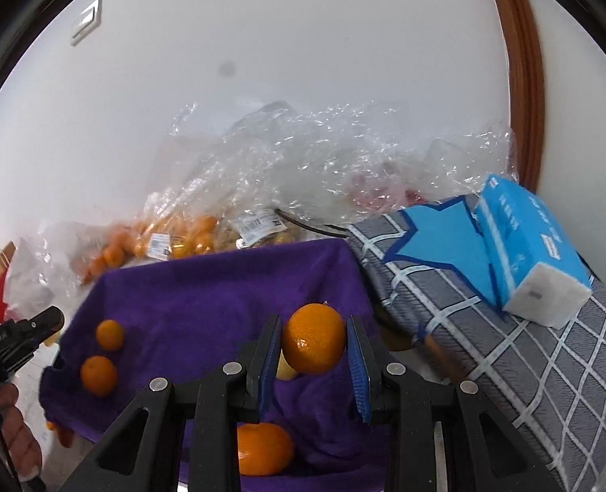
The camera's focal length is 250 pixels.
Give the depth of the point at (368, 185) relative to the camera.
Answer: 31.4 cm
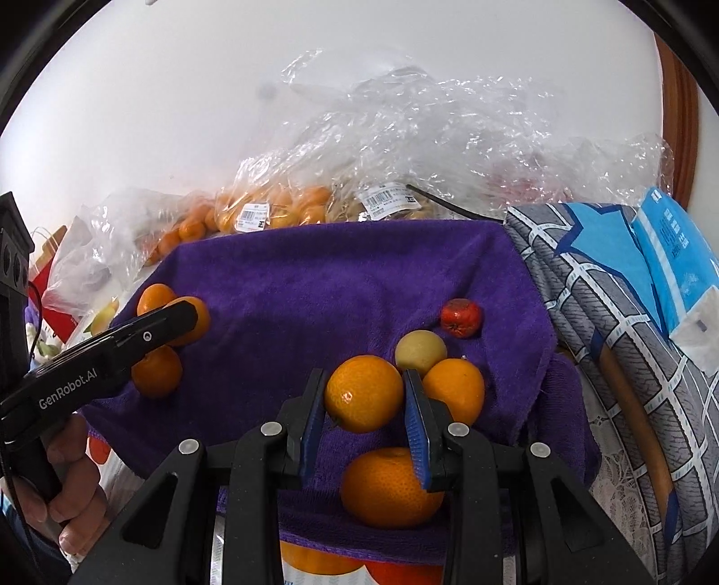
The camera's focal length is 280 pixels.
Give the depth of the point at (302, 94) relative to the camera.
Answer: 27.8 cm
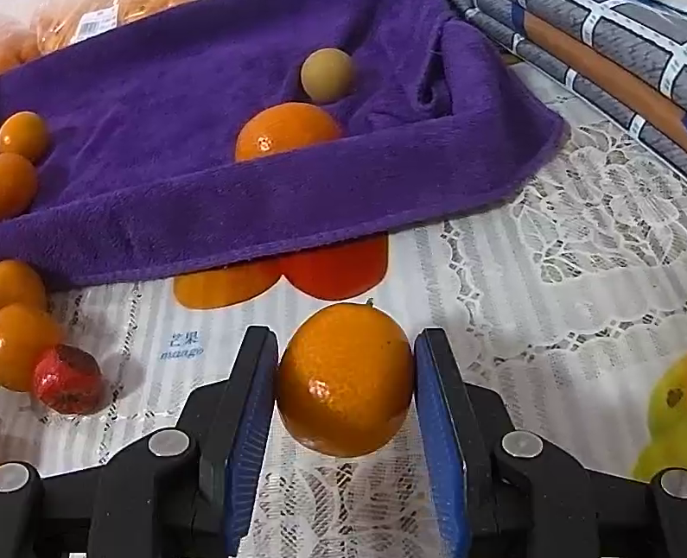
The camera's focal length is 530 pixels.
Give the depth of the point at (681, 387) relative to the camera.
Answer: 12.7 cm
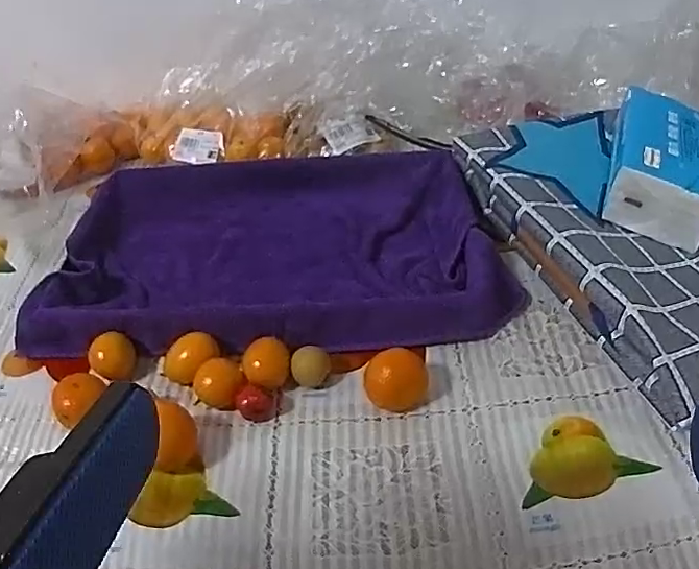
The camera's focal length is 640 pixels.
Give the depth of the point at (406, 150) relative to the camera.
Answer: 58.2 cm
